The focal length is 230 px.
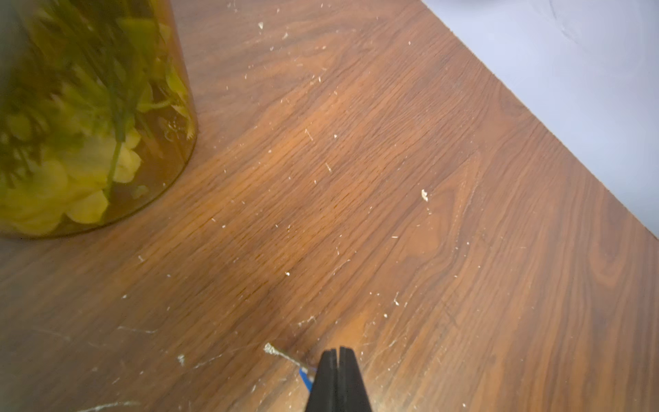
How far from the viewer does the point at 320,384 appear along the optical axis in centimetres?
7.2

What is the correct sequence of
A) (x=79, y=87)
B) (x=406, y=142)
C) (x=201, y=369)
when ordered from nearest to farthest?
1. (x=79, y=87)
2. (x=201, y=369)
3. (x=406, y=142)

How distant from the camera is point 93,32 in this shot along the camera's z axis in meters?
0.080

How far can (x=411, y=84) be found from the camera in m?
0.246

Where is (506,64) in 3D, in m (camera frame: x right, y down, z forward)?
(0.250, -0.210, 0.327)

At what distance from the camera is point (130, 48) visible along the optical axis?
9.2 cm

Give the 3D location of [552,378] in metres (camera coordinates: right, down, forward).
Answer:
(0.180, 0.117, 0.186)

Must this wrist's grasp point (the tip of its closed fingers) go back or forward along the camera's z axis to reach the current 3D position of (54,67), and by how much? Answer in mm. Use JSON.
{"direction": "back", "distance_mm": 20}

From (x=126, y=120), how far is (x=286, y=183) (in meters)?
0.089

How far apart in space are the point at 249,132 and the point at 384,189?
11.4 centimetres

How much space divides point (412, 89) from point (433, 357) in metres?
0.235

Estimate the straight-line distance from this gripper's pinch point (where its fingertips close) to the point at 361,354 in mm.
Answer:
62

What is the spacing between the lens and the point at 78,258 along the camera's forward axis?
4.71 inches

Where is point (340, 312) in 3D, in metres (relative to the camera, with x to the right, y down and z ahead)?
(0.007, 0.055, 0.151)

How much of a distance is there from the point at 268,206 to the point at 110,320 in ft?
0.321

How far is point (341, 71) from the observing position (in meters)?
0.220

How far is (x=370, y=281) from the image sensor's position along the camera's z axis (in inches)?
6.44

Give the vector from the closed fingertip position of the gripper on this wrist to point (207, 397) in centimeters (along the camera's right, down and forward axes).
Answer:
(-6.3, 3.3, 2.3)

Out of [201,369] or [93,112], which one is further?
[201,369]

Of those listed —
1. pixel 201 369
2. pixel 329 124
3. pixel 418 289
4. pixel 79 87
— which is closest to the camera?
pixel 79 87

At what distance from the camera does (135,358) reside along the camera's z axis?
115 millimetres

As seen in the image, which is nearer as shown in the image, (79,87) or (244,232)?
(79,87)

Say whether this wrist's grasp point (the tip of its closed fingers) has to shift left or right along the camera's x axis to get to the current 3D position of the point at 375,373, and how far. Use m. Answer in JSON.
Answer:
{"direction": "right", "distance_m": 0.029}

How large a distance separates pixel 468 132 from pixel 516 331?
0.607 feet

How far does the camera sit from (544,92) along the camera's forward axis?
0.321 metres

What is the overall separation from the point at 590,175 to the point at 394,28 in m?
0.305
